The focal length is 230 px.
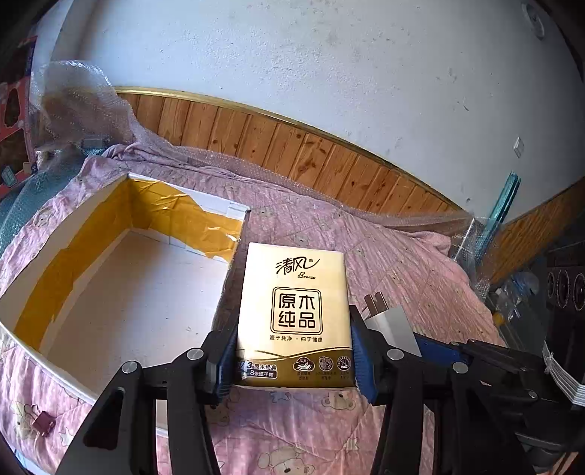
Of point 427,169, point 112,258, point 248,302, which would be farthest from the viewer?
point 427,169

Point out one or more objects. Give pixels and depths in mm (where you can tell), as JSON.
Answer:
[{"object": "gold tissue pack", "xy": [293, 318], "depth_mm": 95}, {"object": "small binder clip", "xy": [42, 423]}]

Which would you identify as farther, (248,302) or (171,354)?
(171,354)

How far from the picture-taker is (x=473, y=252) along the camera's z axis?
881mm

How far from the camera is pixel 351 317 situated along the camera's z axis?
0.335 feet

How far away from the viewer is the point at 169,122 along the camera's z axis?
22.62 inches

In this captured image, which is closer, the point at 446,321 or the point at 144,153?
the point at 446,321

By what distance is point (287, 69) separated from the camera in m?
0.536

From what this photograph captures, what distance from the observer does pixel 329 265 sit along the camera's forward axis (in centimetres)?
11.5

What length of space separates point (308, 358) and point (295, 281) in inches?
1.43

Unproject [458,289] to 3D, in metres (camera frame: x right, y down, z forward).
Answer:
(0.619, 0.183, 0.680)

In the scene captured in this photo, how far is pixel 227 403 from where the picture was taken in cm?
21.1

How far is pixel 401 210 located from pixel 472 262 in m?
0.506

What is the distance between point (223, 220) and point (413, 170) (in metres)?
0.727

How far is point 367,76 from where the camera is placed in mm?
555

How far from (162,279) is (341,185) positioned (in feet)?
2.081

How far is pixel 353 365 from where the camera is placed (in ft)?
0.284

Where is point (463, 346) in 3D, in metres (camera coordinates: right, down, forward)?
(0.121, 0.074, 0.115)
